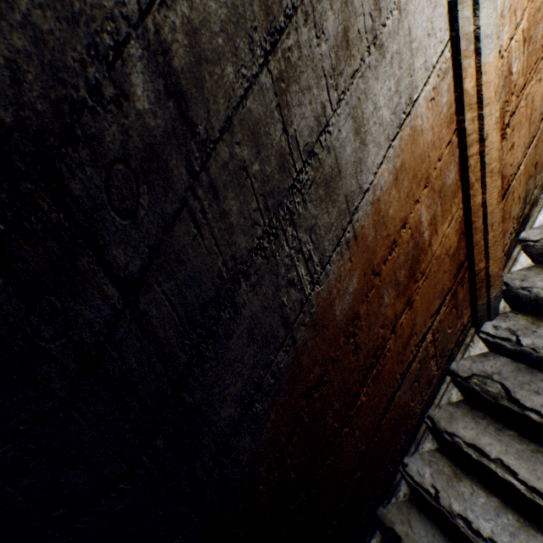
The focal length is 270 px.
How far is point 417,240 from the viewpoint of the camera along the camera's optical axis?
1.23m

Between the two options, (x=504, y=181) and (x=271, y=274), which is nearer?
(x=271, y=274)

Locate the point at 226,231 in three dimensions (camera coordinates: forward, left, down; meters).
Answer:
(0.82, 0.14, -0.12)

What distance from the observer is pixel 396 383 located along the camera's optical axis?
1373 millimetres

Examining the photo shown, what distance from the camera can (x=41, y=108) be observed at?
0.50 m

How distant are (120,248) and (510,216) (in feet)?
6.43

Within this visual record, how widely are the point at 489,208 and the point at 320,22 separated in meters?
1.14

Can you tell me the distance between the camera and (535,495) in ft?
3.69

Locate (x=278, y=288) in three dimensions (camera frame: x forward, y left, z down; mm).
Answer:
(948, -25, 61)

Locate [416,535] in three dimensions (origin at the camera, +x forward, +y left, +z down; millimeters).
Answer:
(1379, -735, 1342)

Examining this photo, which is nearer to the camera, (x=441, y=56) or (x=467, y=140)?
(x=441, y=56)

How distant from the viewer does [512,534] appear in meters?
1.16

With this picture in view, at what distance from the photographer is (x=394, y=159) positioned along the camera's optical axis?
1.07 metres

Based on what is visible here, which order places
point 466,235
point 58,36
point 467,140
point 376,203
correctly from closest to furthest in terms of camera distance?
point 58,36 → point 376,203 → point 467,140 → point 466,235

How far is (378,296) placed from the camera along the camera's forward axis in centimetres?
119

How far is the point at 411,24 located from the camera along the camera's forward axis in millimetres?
980

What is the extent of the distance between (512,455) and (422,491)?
1.54ft

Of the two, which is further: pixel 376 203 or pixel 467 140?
pixel 467 140

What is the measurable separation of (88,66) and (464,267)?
5.57ft

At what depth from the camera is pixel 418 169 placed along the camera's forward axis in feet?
3.75

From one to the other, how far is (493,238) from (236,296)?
1.39 meters

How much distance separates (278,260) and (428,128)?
0.85m

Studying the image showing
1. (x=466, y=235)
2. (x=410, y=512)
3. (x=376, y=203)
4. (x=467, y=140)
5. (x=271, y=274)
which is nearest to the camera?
(x=271, y=274)
